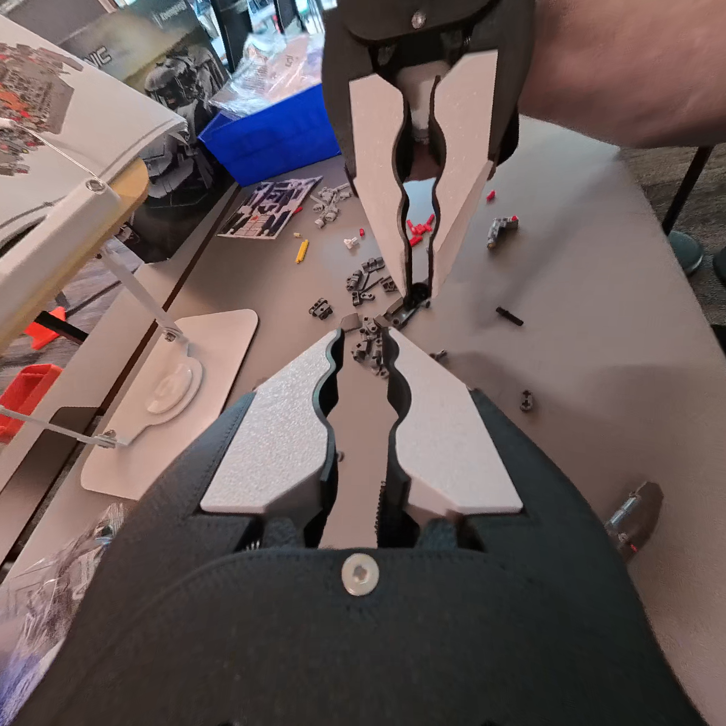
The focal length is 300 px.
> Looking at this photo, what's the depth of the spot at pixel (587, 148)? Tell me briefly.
The camera is separated from the spot at pixel (587, 148) by 31.9 centimeters.
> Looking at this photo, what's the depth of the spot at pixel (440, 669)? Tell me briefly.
The camera is separated from the spot at pixel (440, 669) by 4.0 centimeters.
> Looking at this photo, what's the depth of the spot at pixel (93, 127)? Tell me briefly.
The camera is separated from the spot at pixel (93, 127) by 27.1 centimeters.
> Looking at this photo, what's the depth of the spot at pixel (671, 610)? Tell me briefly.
The camera is separated from the spot at pixel (671, 610) by 14.1 centimeters.
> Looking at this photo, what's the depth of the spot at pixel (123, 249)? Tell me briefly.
The camera is separated from the spot at pixel (123, 249) by 287.0 centimeters.
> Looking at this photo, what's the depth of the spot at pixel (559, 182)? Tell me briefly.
The camera is separated from the spot at pixel (559, 182) by 30.9 centimeters.
